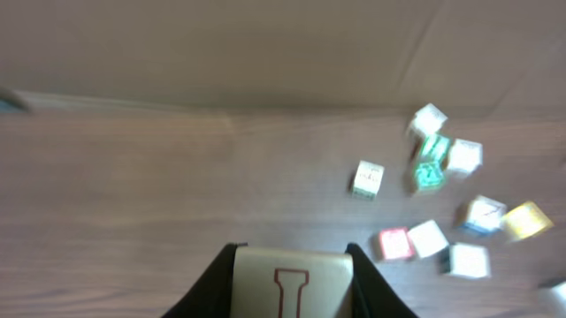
Width-wise, the cream-white cube at x=368, y=177 comes in at 2.8 cm.
The white block at x=425, y=234 is approximately 3.3 cm in width.
